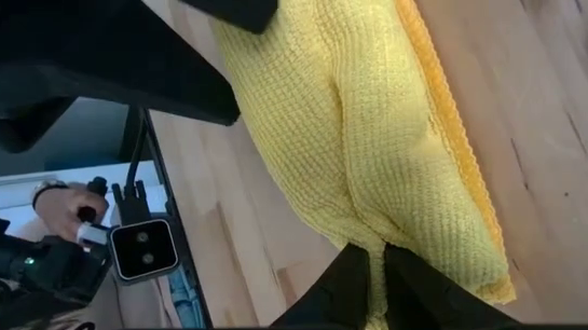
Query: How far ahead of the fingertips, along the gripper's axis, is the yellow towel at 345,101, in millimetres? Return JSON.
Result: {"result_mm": 5}
